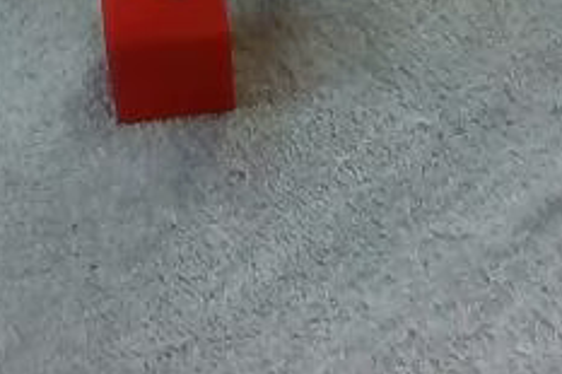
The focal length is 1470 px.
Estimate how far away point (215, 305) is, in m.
0.436
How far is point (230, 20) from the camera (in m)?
0.516
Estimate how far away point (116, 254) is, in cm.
44.9
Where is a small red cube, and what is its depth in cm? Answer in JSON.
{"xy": [167, 42], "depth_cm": 46.0}
